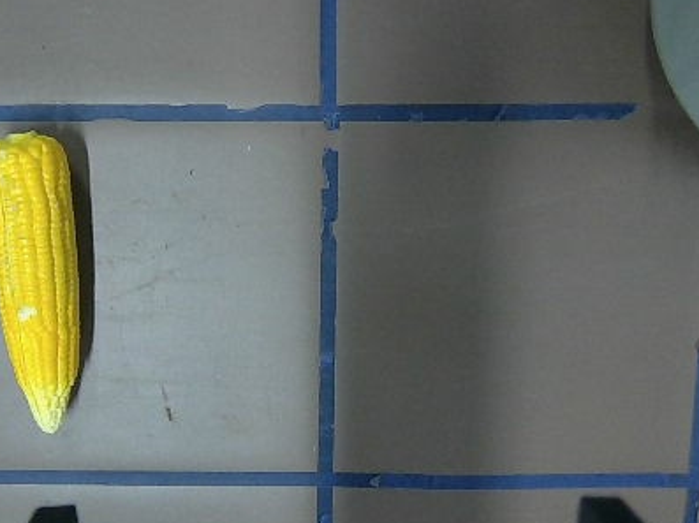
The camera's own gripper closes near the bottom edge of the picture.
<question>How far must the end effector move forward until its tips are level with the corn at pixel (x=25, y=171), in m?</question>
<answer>Approximately 0.313 metres</answer>
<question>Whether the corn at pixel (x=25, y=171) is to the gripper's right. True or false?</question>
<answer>False</answer>
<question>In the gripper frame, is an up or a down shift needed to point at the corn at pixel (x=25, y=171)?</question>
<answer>Up</answer>
